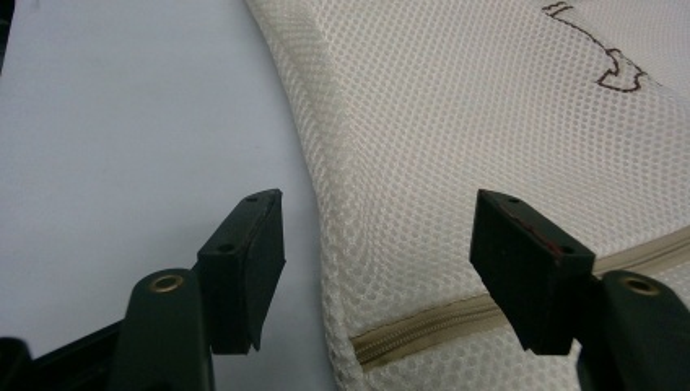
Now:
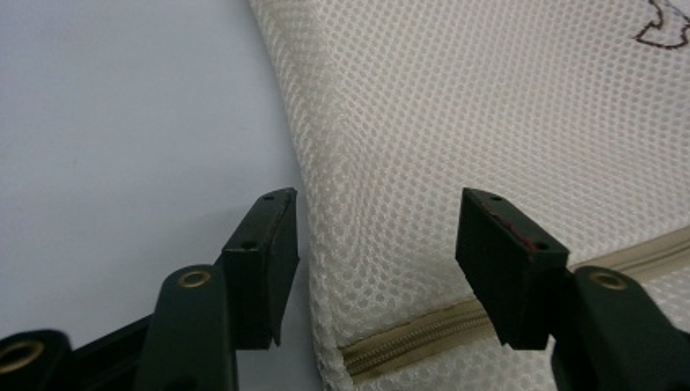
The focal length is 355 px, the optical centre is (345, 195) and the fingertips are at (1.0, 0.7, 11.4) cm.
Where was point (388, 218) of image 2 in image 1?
[391, 226]
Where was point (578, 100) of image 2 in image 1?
[553, 132]
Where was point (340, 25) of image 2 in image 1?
[347, 61]
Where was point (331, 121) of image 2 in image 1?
[340, 139]
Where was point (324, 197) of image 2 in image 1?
[336, 204]
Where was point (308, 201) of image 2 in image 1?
[319, 207]
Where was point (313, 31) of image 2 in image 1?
[324, 64]
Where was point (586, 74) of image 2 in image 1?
[558, 110]
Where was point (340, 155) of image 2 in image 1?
[350, 168]
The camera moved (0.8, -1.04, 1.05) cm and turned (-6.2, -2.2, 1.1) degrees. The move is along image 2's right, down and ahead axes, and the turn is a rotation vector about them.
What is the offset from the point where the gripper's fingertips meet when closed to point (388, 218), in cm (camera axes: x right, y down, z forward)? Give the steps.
In image 1: (391, 226)
Lens distortion: small
Corrected for the turn = (391, 226) rotated by (6.2, 2.2, -1.1) degrees = (405, 187)
Shift in y = 187 − 218 = -31 px
Pixels from centre = 187 − 195 = -8 px
Depth = (focal length × move down − pixels from centre × move ahead) / shift = (355 × (-1.04) − (-8) × 1.05) / (-31) = (-369.2 − (-8.4)) / (-31) = -360.8 / (-31) = 11.6 cm
Right of the camera = (x − centre x) × depth / focal length = (388 − 345) × 11.6 / 355 = 1.4 cm
Down from the camera = (y − centre y) × depth / focal length = (218 − 195) × 11.6 / 355 = 0.8 cm
Offset = (right, down, depth) − fingertips = (1.4, 0.8, 11.6) − (1.0, 0.7, 11.4) = (0.4, 0.1, 0.2) cm
Between the fingers? yes
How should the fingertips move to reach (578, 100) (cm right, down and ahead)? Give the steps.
In image 1: (553, 132)
Lens distortion: small
Corrected for the turn = (553, 132) rotated by (6.2, 2.2, -1.1) degrees = (576, 85)
Shift in y = 85 − 100 = -15 px
Pixels from centre = 85 − 195 = -110 px
Depth = (focal length × move down − pixels from centre × move ahead) / shift = (355 × (-1.04) − (-110) × 1.05) / (-15) = (-369.2 − (-115.5)) / (-15) = -253.7 / (-15) = 16.9 cm
Right of the camera = (x − centre x) × depth / focal length = (578 − 345) × 16.9 / 355 = 11.1 cm
Down from the camera = (y − centre y) × depth / focal length = (100 − 195) × 16.9 / 355 = -4.5 cm
Offset = (right, down, depth) − fingertips = (11.1, -4.5, 16.9) − (1.0, 0.7, 11.4) = (10.1, -5.2, 5.5) cm
Between the fingers? no
